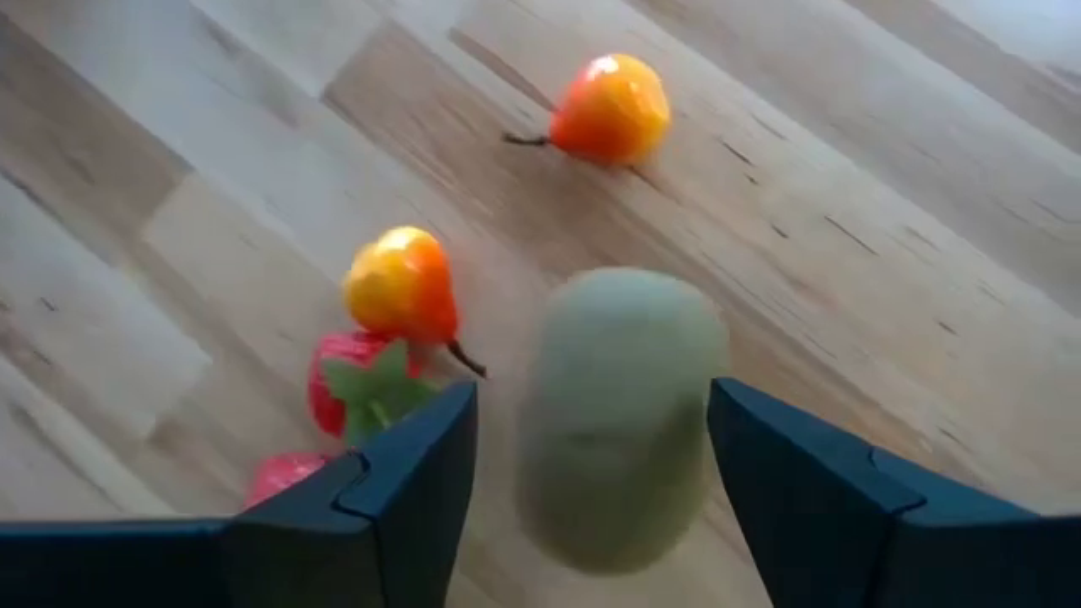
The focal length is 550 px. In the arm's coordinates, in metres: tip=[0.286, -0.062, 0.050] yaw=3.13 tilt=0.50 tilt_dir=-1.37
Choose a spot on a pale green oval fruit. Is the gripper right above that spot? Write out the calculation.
Pale green oval fruit: pixel (632, 353)
Going straight down, the gripper lands at: (604, 394)
Gap right in the image ≈ 0.006 m
Gap up in the image ≈ 0.008 m
Image right, in the arm's axes = (cos(yaw), sin(yaw)) = (cos(3.13), sin(3.13)) = (-1.000, 0.012)
Image up, in the arm's axes = (-sin(yaw), cos(yaw)) = (-0.012, -1.000)
Move = gap right × image right + gap up × image up = 0.006 × (-1.000, 0.012) + 0.008 × (-0.012, -1.000) = (-0.006, -0.008) m
New position = tip + move = (0.286, -0.062) + (-0.006, -0.008) = (0.280, -0.070) m
Length of the move = √((-0.006)² + (-0.008)²) = 0.010 m
Lined up (within 0.02 m)? 0.010 < 0.02, so yes
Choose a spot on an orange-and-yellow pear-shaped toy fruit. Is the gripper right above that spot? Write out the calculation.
Orange-and-yellow pear-shaped toy fruit: pixel (613, 117)
Going straight down, the gripper lands at: (604, 394)
Gap right in the image ≈ 0.003 m
Gap up in the image ≈ 0.075 m
Image right, in the arm's axes = (cos(yaw), sin(yaw)) = (cos(3.13), sin(3.13)) = (-1.000, 0.012)
Image up, in the arm's axes = (-sin(yaw), cos(yaw)) = (-0.012, -1.000)
Move = gap right × image right + gap up × image up = 0.003 × (-1.000, 0.012) + 0.075 × (-0.012, -1.000) = (-0.004, -0.075) m
New position = tip + move = (0.286, -0.062) + (-0.004, -0.075) = (0.282, -0.137) m
Length of the move = √((-0.004)² + (-0.075)²) = 0.075 m
Lined up (within 0.02 m)? 0.075 ≥ 0.02, so no
